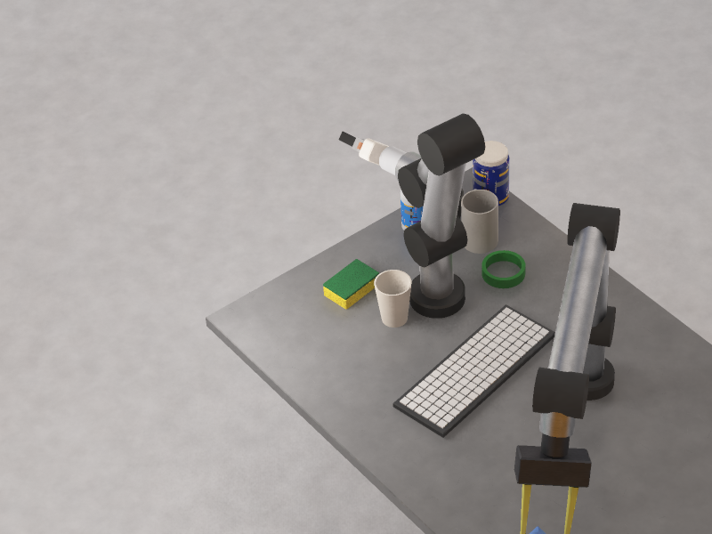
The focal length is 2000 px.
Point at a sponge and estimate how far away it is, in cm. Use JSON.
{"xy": [351, 284], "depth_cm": 417.4}
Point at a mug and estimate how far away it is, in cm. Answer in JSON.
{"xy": [481, 220], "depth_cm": 420.7}
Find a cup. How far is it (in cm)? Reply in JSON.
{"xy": [393, 296], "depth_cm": 404.8}
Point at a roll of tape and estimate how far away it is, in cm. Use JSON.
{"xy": [503, 280], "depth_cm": 417.7}
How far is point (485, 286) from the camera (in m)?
4.200
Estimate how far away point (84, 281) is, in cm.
533.1
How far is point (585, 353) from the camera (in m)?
3.480
